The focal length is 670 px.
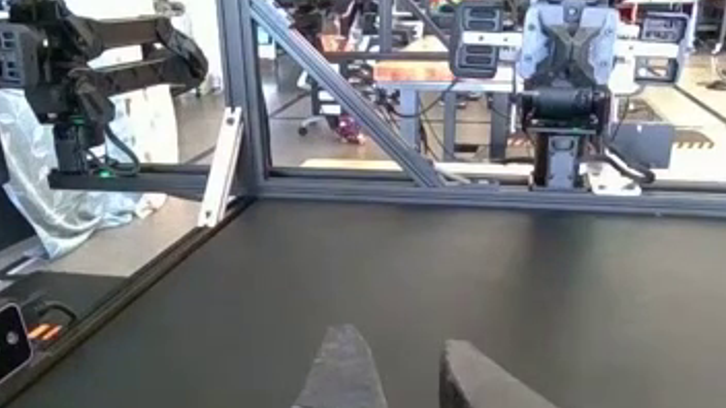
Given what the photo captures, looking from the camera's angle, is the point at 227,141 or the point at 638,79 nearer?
the point at 638,79

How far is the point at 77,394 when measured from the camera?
1.382ft

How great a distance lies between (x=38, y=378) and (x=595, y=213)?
559mm

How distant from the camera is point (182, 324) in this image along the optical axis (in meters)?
0.51

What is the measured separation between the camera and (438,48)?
8.212 feet

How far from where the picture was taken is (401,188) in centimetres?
77.9

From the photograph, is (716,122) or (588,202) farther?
(716,122)

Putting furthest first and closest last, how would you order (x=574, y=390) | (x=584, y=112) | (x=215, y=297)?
(x=584, y=112) → (x=215, y=297) → (x=574, y=390)

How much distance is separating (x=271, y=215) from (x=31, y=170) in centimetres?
234.8

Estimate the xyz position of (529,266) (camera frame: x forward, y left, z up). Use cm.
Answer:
(59.2, -14.8, -5.6)

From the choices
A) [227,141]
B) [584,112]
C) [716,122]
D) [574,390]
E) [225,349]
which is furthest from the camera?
[716,122]

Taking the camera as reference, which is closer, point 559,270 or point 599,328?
point 599,328

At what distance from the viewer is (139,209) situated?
3.53 metres

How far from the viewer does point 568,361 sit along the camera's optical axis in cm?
44.0

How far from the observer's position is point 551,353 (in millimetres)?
452

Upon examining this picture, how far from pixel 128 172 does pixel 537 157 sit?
513mm

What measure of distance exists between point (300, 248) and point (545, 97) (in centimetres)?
29.6

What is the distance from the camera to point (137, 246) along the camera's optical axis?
10.000 ft

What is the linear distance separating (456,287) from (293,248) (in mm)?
176

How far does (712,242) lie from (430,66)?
1.66m

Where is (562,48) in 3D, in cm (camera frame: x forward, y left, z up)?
(54.2, -15.8, 12.2)

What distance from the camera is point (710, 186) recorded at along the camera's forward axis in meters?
0.75

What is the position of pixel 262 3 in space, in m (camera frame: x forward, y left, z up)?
(0.756, 0.109, 0.218)
